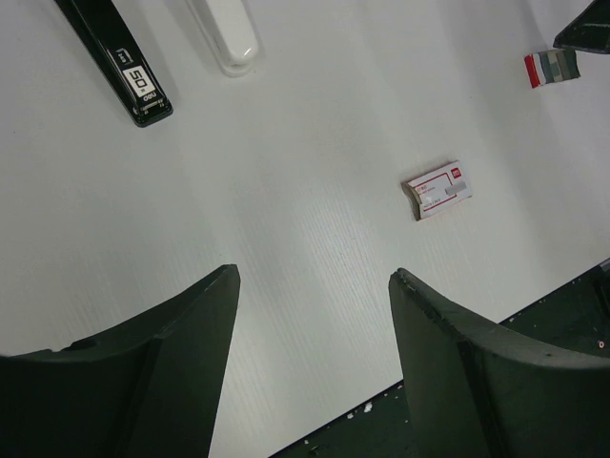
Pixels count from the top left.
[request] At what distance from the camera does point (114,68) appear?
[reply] About 257 millimetres
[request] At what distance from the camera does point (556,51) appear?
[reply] About 440 millimetres
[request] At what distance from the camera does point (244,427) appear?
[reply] About 304 millimetres
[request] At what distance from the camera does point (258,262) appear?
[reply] About 317 millimetres
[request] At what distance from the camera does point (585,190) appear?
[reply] About 446 millimetres
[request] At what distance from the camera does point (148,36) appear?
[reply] About 302 millimetres
